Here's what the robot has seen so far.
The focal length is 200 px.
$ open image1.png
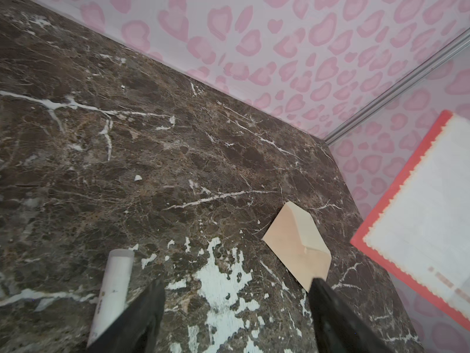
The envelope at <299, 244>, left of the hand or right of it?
Right.
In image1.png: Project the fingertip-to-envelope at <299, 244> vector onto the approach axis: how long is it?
Approximately 24.2 cm.
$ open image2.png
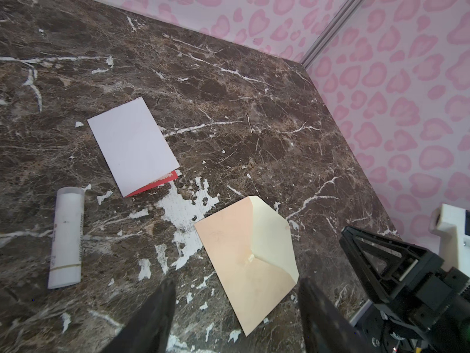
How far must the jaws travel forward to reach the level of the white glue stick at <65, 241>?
Approximately 9.5 cm.
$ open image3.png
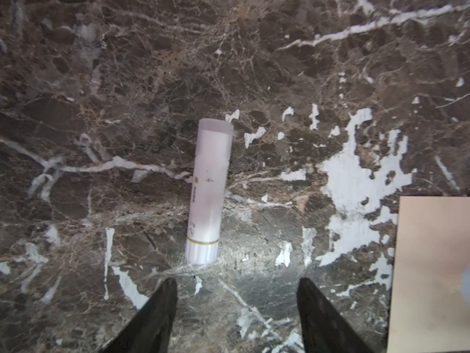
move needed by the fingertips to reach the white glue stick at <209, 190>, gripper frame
1.8 cm to the left, 1.8 cm up, 5.8 cm forward.
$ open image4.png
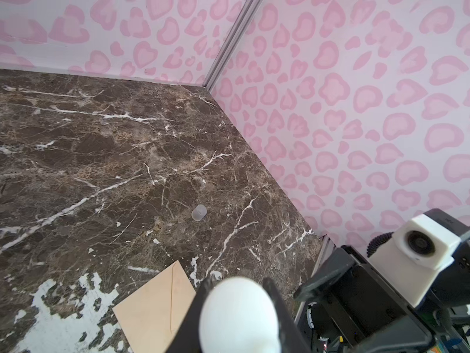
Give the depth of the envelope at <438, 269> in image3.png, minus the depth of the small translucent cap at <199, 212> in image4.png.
-20.7 cm.
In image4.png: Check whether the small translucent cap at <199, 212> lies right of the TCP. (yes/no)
No.
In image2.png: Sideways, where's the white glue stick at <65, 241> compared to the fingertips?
17.5 cm to the left.
